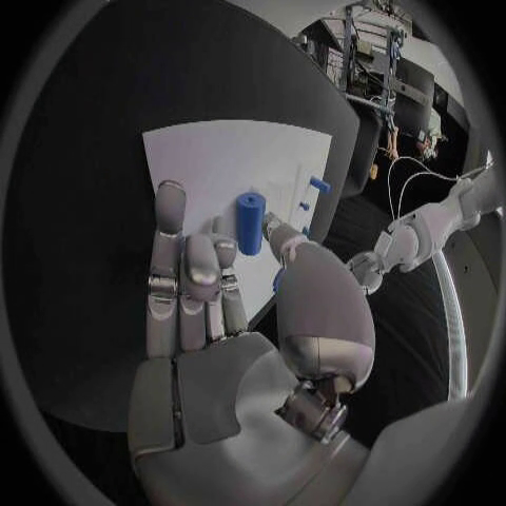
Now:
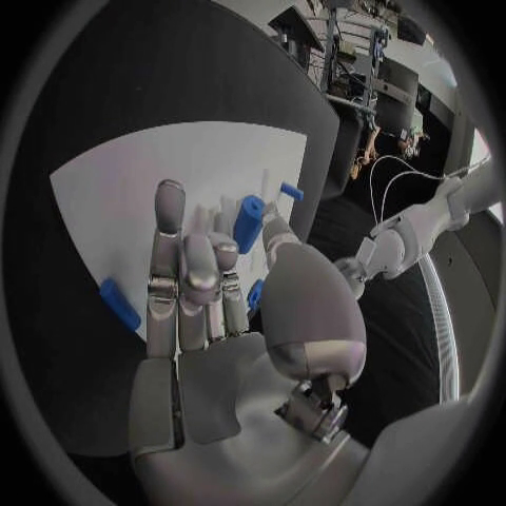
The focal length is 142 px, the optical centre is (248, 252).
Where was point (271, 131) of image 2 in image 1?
[304, 131]
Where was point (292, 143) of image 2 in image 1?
[317, 142]
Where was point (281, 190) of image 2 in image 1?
[311, 183]
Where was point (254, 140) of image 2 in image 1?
[292, 138]
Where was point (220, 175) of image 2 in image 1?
[268, 164]
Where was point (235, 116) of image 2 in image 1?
[280, 118]
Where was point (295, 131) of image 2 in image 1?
[320, 131]
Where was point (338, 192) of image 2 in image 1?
[357, 191]
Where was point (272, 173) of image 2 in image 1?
[303, 167]
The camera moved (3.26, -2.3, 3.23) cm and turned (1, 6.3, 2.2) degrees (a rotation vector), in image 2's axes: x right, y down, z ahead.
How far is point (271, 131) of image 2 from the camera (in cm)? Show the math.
Match in image 1: (304, 131)
Lens distortion: too large to triangulate
Estimated depth: about 17.0 cm
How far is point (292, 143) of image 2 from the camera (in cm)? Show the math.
Match in image 1: (317, 142)
Lens distortion: too large to triangulate
Estimated depth: about 22.7 cm
